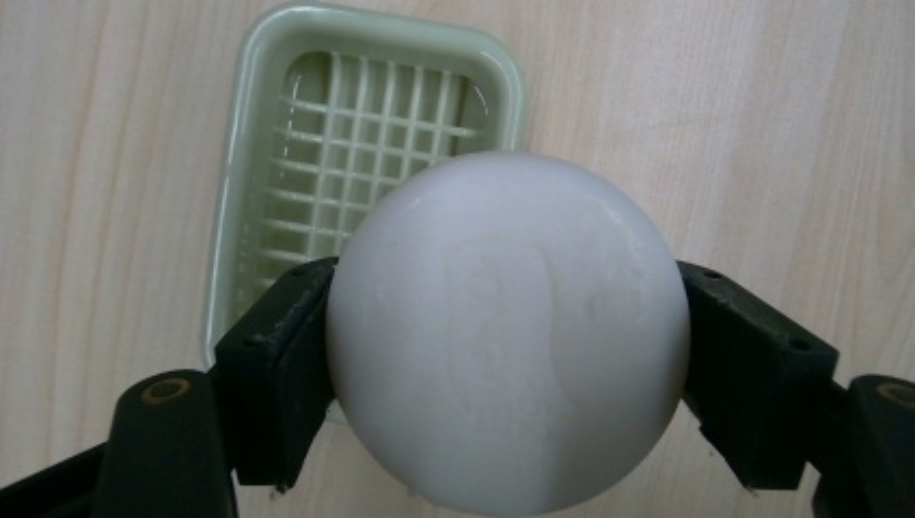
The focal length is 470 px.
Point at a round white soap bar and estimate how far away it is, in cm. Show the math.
Position in the image: (510, 311)
Opposite edges: (329, 334), (687, 334)
Apparent size = 687 − 329 = 358 px
Physical size ≈ 6.0 cm
Distance from the camera = focal length × physical size / apparent size = 470 × 6.0 / 358 = 7.9 cm
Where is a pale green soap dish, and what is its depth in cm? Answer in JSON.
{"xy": [376, 93], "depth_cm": 15.2}
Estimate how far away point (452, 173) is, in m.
0.08
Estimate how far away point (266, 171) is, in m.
0.15
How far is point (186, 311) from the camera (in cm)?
17.2
